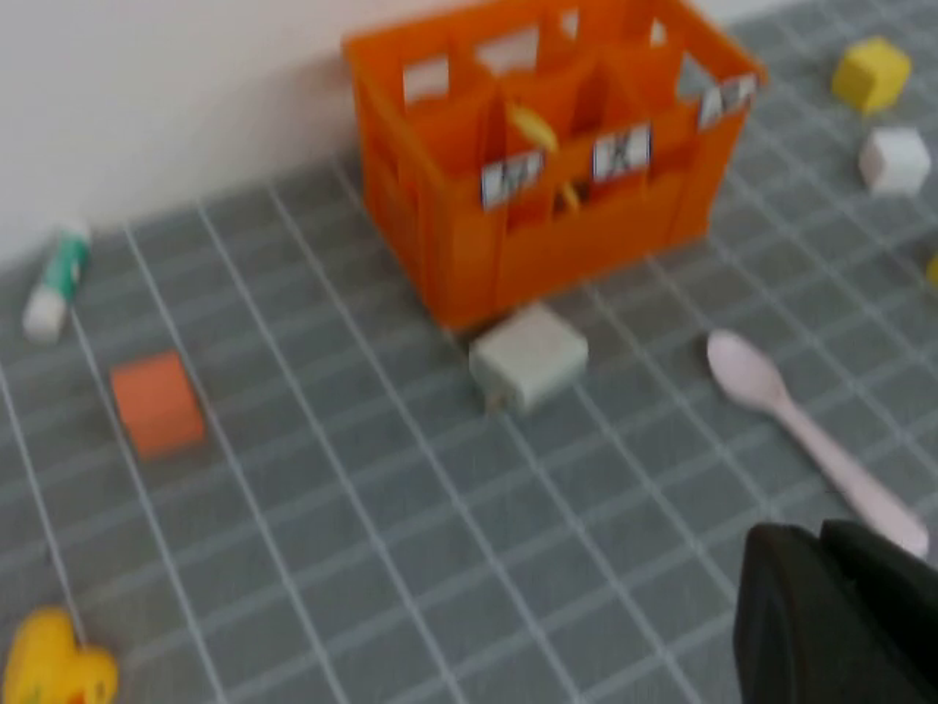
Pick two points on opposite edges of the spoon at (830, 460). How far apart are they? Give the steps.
True span ≈ 16.3 cm
Edge pixels: (709, 339), (925, 555)
Apparent span = √((925 - 709)² + (555 - 339)²) = 305 px
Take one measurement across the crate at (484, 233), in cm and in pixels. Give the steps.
True span ≈ 24.9 cm
Edge pixels: (363, 194), (753, 92)
Apparent span = √((753 - 363)² + (194 - 92)²) = 403 px
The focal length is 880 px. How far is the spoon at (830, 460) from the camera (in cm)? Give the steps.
Distance from the camera = focal length · true span / apparent span = 880 · 16.3 / 305 = 47.0 cm
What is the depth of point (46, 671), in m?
0.39
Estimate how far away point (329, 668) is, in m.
0.43
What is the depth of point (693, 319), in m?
0.55
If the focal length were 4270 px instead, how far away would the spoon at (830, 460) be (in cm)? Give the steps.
Distance from the camera = focal length · true span / apparent span = 4270 · 16.3 / 305 = 228.2 cm
